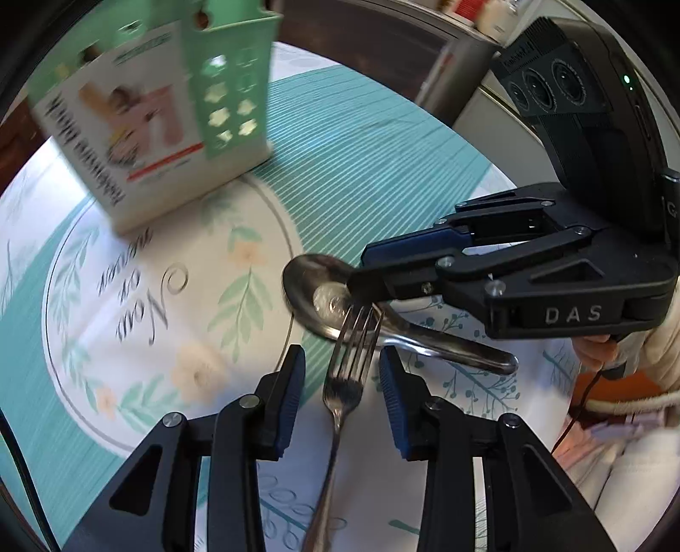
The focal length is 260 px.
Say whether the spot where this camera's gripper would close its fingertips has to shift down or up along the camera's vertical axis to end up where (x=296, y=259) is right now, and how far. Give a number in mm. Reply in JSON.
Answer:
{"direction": "up", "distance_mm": 51}

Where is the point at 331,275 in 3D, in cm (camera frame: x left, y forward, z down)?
(0.4, 14.6, -0.7)

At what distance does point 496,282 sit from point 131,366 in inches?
7.12

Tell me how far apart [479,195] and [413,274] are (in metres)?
0.159

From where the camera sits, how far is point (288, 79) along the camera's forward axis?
21.5 centimetres

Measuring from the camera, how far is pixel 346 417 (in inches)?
4.89

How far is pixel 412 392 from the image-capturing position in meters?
0.089

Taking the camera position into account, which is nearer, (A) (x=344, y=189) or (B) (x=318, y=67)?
(A) (x=344, y=189)

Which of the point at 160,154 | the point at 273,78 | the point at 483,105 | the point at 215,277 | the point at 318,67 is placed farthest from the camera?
the point at 483,105

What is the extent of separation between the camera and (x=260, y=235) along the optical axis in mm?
149

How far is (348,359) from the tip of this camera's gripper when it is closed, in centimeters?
0.6

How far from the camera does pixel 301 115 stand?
194 millimetres

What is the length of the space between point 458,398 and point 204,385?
0.145 metres

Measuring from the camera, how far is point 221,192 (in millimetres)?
153

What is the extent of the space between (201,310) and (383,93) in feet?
0.946

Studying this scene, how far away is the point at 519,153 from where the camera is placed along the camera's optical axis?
420 millimetres

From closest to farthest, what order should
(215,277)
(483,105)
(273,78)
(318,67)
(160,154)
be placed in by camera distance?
(160,154) < (215,277) < (273,78) < (318,67) < (483,105)

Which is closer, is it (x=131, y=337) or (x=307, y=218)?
(x=131, y=337)

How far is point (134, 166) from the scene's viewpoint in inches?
3.63

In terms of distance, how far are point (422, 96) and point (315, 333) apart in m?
0.612

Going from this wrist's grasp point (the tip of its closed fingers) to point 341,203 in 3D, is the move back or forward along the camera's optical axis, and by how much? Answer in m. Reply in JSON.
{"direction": "forward", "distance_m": 0.038}

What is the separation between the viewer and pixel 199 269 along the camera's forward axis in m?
0.134

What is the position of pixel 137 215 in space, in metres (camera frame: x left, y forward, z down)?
(0.124, 0.121, -0.044)

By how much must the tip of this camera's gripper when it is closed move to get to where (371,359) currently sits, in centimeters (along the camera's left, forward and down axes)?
(-1.8, 0.3, 0.3)

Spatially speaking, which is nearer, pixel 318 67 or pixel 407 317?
pixel 407 317

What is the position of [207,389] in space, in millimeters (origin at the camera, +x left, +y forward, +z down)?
(67, 115, 52)

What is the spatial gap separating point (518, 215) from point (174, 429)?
0.166m
